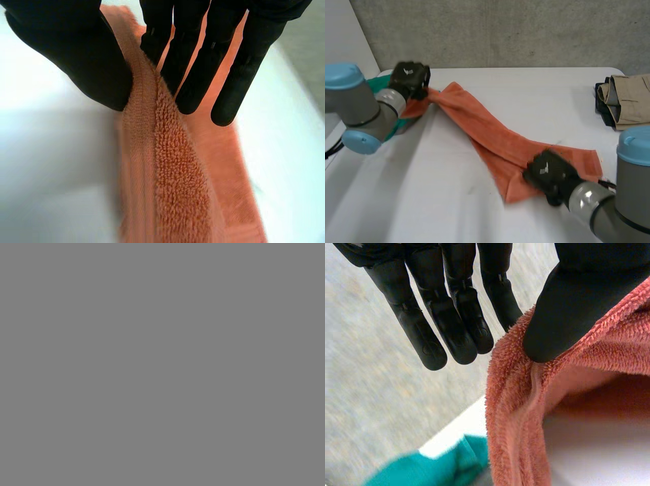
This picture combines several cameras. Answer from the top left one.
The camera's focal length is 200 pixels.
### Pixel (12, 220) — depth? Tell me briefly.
Pixel (12, 220) has a depth from the camera of 13.1 centimeters.

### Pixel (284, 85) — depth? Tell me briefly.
Pixel (284, 85) has a depth from the camera of 51.1 centimeters.

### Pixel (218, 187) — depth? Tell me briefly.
Pixel (218, 187) has a depth from the camera of 20.6 centimeters.

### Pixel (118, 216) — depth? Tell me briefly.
Pixel (118, 216) has a depth from the camera of 15.8 centimeters.

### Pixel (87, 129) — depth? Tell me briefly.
Pixel (87, 129) has a depth from the camera of 17.4 centimeters.

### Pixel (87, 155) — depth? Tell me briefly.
Pixel (87, 155) has a depth from the camera of 16.5 centimeters.

